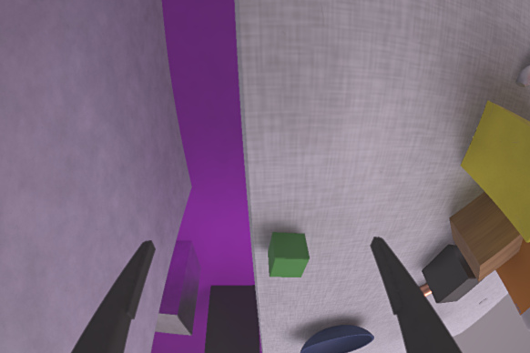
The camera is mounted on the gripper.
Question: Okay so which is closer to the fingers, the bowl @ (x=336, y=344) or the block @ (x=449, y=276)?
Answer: The block.

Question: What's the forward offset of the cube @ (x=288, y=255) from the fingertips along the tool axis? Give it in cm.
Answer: 2.4 centimetres.

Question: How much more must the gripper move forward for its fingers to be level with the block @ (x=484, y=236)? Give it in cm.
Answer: 1.3 centimetres.

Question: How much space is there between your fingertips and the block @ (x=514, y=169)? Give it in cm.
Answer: 14.1 centimetres.

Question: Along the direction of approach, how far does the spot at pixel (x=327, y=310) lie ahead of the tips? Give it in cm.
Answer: 4.3 centimetres.

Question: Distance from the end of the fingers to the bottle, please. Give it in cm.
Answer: 23.6 centimetres.

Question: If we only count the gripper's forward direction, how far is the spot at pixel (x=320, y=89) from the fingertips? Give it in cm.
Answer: 4.4 centimetres.

